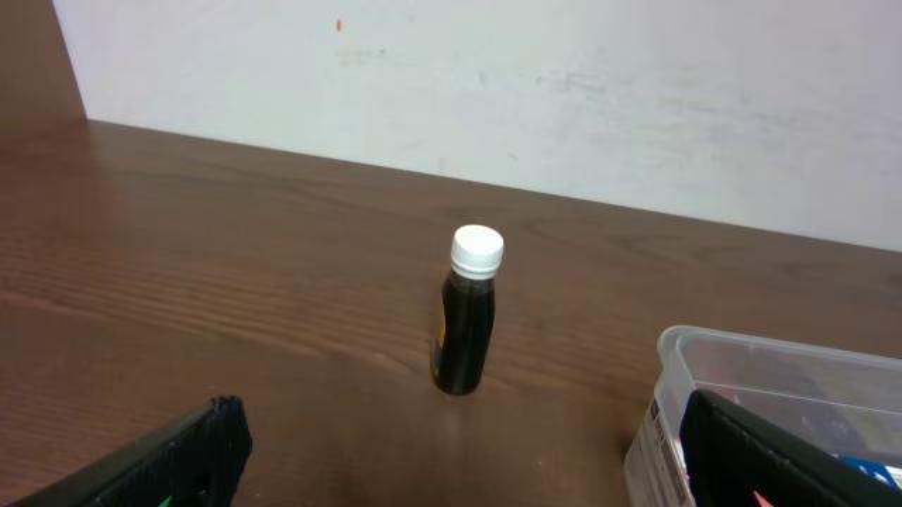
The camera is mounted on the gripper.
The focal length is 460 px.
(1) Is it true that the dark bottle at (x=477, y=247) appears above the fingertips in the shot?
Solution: yes
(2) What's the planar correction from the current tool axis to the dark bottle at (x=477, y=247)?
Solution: 0.013 m to the right, 0.038 m down
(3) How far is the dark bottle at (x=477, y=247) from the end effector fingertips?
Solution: ~0.170 m
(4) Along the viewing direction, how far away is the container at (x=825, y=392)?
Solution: ~0.248 m
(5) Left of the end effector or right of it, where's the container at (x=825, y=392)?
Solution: right
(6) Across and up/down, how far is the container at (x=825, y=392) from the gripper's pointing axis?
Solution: 0.204 m to the right, 0.105 m down
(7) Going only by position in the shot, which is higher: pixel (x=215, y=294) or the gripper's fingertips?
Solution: pixel (x=215, y=294)
